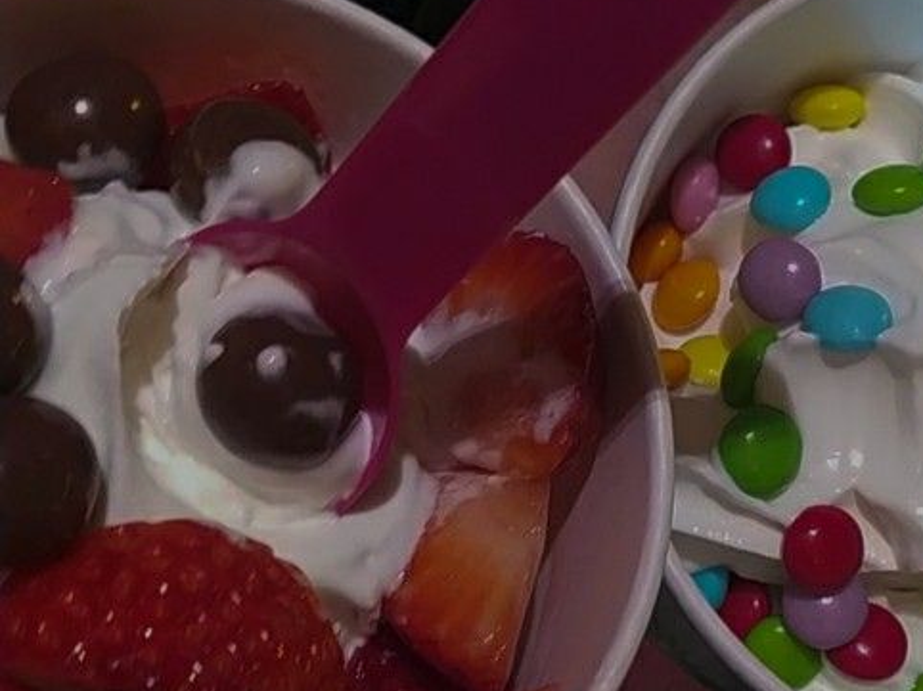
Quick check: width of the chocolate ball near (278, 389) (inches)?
0.7
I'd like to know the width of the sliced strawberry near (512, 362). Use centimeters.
2.0
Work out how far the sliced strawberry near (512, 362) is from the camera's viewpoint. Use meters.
0.291
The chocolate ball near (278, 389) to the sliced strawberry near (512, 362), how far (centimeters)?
3.2
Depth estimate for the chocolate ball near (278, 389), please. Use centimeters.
27.0
